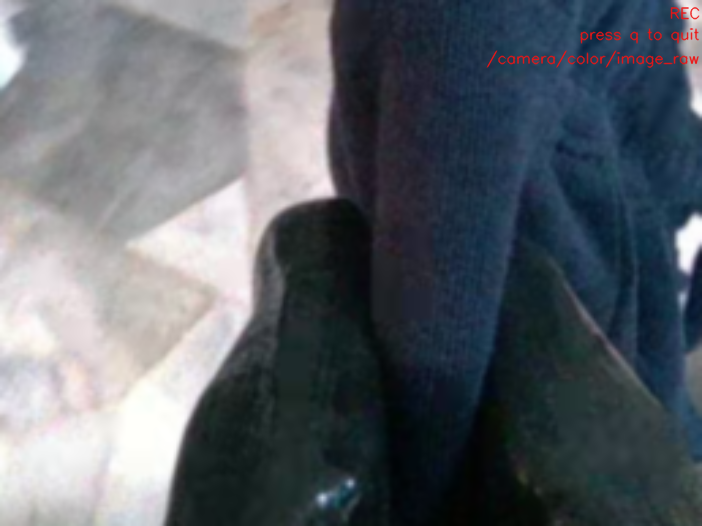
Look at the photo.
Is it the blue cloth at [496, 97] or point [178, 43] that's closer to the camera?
the blue cloth at [496, 97]
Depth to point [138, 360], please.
35.3 inches
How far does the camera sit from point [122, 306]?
36.4 inches
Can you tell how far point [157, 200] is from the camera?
38.0 inches
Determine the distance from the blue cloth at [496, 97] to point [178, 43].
41.1 inches
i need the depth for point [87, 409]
35.0 inches
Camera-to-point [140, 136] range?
39.4 inches
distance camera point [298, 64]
39.2 inches
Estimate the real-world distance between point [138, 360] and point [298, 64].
16.4 inches
